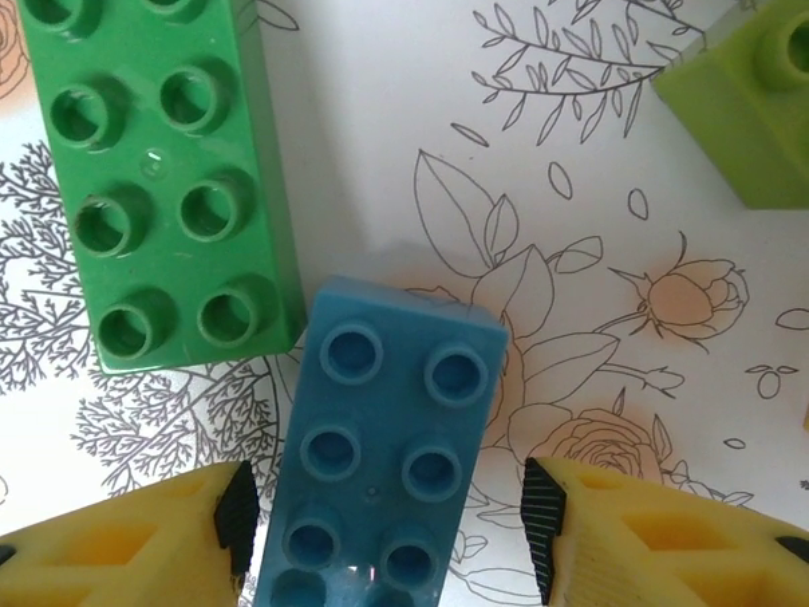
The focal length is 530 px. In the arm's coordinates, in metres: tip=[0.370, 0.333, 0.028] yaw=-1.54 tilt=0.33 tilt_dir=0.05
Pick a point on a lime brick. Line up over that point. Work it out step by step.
Lime brick: pixel (752, 98)
Spot straight below the gripper: (390, 484)
Error right in the picture ≈ 0.055 m
Error up in the picture ≈ 0.063 m
Picture right, in the arm's axes = (cos(yaw), sin(yaw)) = (cos(-1.54), sin(-1.54)) = (0.031, -1.000)
Picture up, in the arm's axes = (-sin(yaw), cos(yaw)) = (1.000, 0.031)
Move = error right × picture right + error up × picture up = 0.055 × (0.031, -1.000) + 0.063 × (1.000, 0.031) = (0.065, -0.053) m
Target = tip + move = (0.370, 0.333) + (0.065, -0.053) = (0.435, 0.280) m
Distance to move = √(0.065² + (-0.053)²) = 0.084 m
Lined up before the move (within 0.02 m)? 0.084 ≥ 0.02, so no
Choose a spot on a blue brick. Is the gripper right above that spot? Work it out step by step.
Blue brick: pixel (383, 446)
Spot straight below the gripper: (390, 484)
Error right in the picture ≈ -0.001 m
Error up in the picture ≈ 0.009 m
Picture right, in the arm's axes = (cos(yaw), sin(yaw)) = (cos(-1.54), sin(-1.54)) = (0.031, -1.000)
Picture up, in the arm's axes = (-sin(yaw), cos(yaw)) = (1.000, 0.031)
Move = error right × picture right + error up × picture up = -0.001 × (0.031, -1.000) + 0.009 × (1.000, 0.031) = (0.009, 0.001) m
Target = tip + move = (0.370, 0.333) + (0.009, 0.001) = (0.379, 0.334) m
Distance to move = √(0.009² + 0.001²) = 0.009 m
Lined up (within 0.02 m)? 0.009 < 0.02, so yes
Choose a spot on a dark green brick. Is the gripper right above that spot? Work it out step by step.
Dark green brick: pixel (166, 165)
Spot straight below the gripper: (390, 484)
Error right in the picture ≈ -0.032 m
Error up in the picture ≈ 0.055 m
Picture right, in the arm's axes = (cos(yaw), sin(yaw)) = (cos(-1.54), sin(-1.54)) = (0.031, -1.000)
Picture up, in the arm's axes = (-sin(yaw), cos(yaw)) = (1.000, 0.031)
Move = error right × picture right + error up × picture up = -0.032 × (0.031, -1.000) + 0.055 × (1.000, 0.031) = (0.054, 0.034) m
Target = tip + move = (0.370, 0.333) + (0.054, 0.034) = (0.424, 0.367) m
Distance to move = √(0.054² + 0.034²) = 0.064 m
Lined up (within 0.02 m)? 0.064 ≥ 0.02, so no
